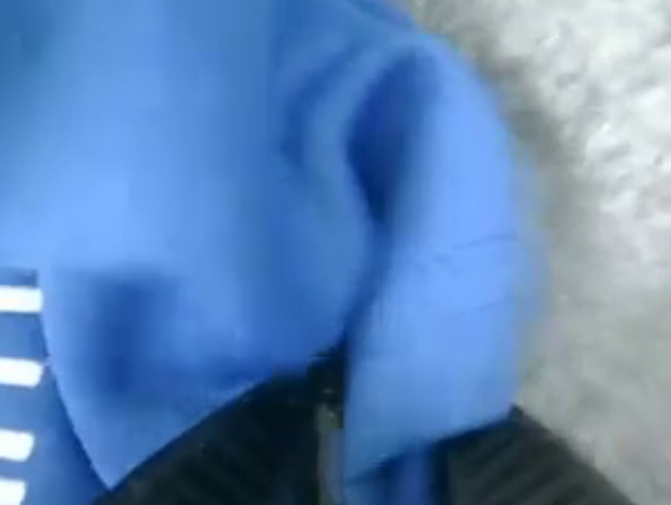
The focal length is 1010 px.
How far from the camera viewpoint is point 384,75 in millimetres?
107

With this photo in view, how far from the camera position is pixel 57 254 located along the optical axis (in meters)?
0.113

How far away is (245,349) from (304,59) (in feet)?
0.111

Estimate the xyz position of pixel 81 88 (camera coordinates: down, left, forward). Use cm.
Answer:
(-1.7, 2.6, 10.8)

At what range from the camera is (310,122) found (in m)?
0.110

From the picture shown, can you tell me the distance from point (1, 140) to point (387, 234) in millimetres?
42

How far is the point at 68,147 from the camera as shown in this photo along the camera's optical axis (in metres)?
0.109

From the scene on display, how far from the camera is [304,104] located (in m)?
0.109

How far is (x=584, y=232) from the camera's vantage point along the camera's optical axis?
122 mm

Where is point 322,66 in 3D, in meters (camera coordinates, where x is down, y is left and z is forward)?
(-0.020, 0.001, 0.108)

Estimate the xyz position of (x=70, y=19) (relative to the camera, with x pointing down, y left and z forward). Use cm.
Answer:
(-2.4, 2.7, 10.6)

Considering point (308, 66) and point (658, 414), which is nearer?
point (308, 66)

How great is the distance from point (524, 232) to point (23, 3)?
0.061 meters

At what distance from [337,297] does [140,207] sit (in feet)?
0.078

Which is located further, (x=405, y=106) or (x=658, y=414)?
(x=658, y=414)

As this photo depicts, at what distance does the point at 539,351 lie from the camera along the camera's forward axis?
0.128 meters

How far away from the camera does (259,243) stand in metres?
0.113

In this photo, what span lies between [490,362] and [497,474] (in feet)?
0.044

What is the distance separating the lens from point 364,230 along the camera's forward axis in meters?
0.113
